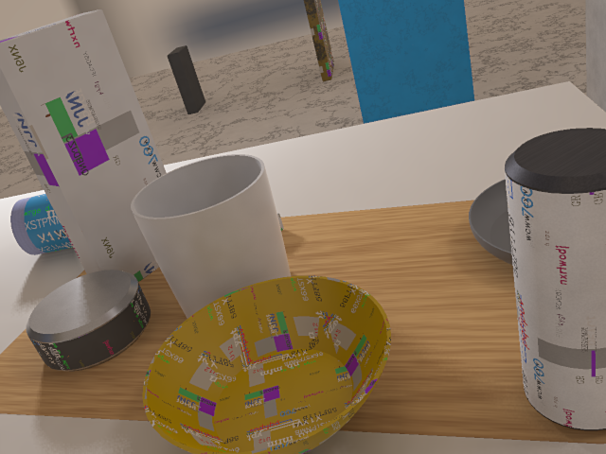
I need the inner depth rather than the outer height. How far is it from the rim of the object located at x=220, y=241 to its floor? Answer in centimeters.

9cm

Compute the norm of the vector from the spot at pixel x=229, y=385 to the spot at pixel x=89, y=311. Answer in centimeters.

13cm

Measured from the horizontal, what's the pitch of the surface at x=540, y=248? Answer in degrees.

90°

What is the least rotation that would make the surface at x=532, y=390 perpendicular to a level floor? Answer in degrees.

0°

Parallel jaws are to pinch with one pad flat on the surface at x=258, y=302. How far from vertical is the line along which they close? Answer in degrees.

58°

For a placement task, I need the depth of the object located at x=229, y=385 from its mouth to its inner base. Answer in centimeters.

4cm

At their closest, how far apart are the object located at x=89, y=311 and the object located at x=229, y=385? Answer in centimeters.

7cm

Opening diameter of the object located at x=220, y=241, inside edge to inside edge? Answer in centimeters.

9cm

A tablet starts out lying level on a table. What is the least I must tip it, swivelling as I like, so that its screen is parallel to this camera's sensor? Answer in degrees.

62°

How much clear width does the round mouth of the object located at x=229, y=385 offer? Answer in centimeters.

14cm

